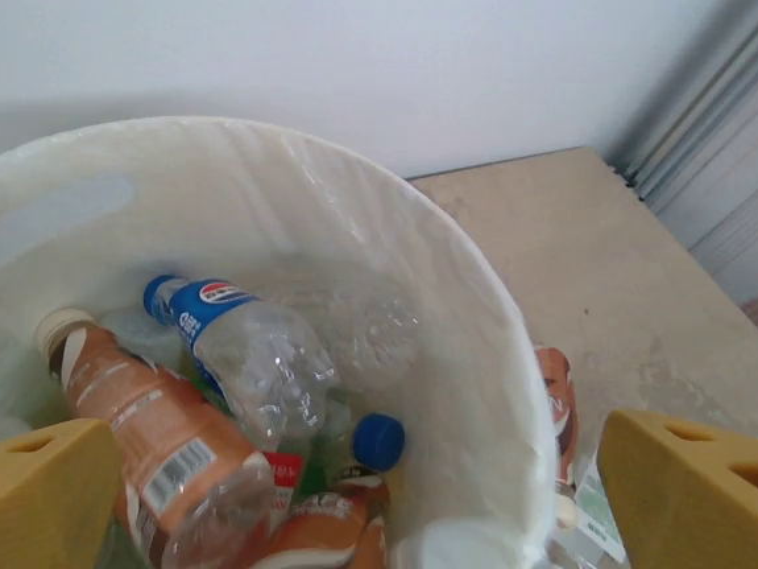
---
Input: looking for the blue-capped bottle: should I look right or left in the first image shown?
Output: left
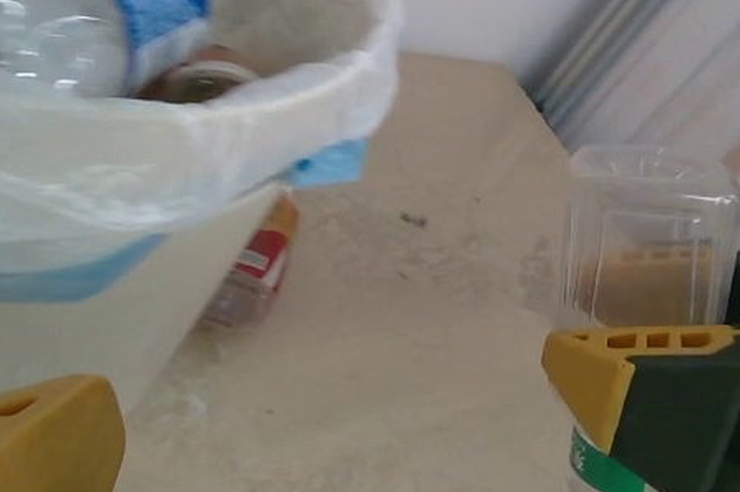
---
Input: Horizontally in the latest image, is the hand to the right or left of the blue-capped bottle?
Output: right
